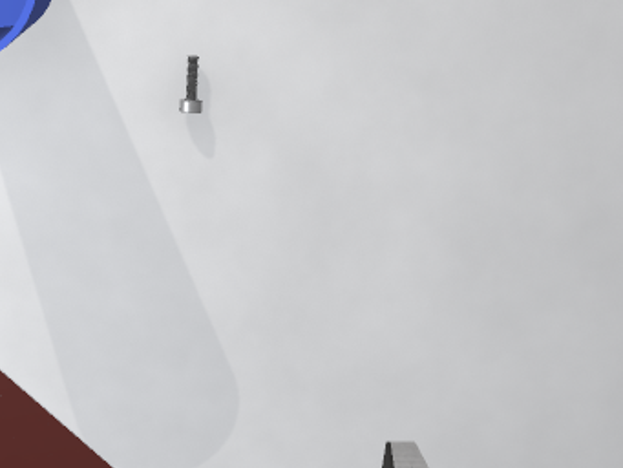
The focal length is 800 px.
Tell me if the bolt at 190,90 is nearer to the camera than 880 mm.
Yes.
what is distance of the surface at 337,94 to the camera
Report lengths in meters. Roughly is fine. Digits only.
0.41
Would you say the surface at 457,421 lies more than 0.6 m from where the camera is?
No.
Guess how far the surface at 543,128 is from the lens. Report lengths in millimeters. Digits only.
432
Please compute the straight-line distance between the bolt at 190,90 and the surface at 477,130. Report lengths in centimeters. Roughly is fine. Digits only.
15
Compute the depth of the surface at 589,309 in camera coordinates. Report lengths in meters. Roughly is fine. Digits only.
0.46
